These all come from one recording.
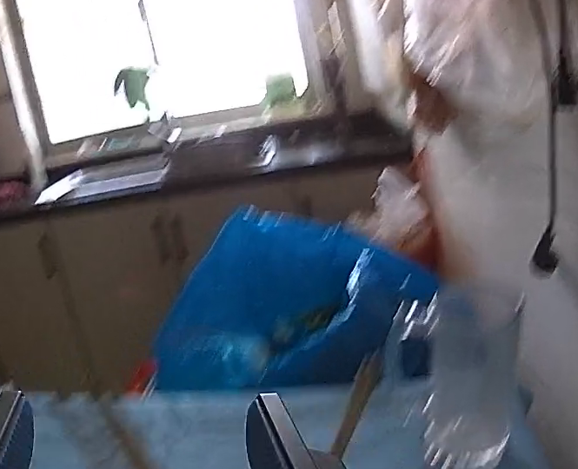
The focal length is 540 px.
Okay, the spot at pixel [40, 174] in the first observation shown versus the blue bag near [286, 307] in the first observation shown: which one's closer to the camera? The blue bag near [286, 307] in the first observation shown
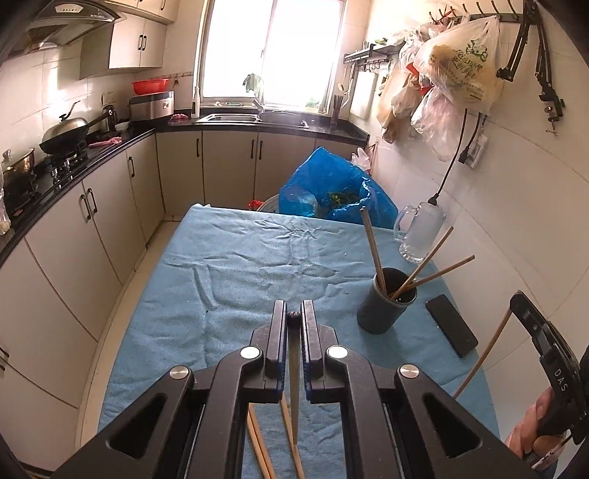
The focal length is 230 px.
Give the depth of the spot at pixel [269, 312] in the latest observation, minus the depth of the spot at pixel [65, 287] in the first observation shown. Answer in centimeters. -116 cm
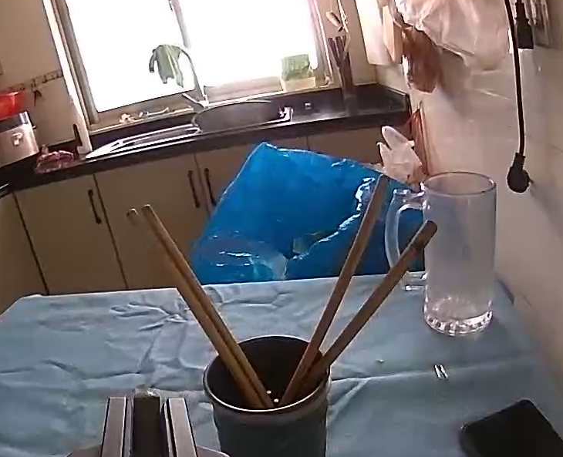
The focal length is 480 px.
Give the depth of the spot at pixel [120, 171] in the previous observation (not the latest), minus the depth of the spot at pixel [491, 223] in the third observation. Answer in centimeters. 51 cm
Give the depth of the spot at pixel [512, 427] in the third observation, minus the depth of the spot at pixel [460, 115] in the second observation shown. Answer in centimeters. -20 cm
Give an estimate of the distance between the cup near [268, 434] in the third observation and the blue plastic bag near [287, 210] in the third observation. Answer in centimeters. 64 cm
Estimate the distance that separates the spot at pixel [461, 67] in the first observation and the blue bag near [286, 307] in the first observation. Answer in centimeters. 46 cm
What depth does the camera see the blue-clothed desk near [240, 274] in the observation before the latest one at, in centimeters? 45 cm
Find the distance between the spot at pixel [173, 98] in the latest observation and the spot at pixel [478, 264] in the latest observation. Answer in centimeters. 191 cm
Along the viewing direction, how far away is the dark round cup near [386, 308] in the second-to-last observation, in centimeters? 34 cm
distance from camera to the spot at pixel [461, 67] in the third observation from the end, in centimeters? 60 cm
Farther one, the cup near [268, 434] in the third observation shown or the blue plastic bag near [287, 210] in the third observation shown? The blue plastic bag
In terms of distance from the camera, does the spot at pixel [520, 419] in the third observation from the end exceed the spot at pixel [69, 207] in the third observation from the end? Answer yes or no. No
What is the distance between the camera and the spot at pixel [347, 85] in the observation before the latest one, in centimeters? 150 cm
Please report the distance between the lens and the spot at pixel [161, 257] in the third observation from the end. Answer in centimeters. 152 cm
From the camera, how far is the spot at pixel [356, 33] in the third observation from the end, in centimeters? 170 cm
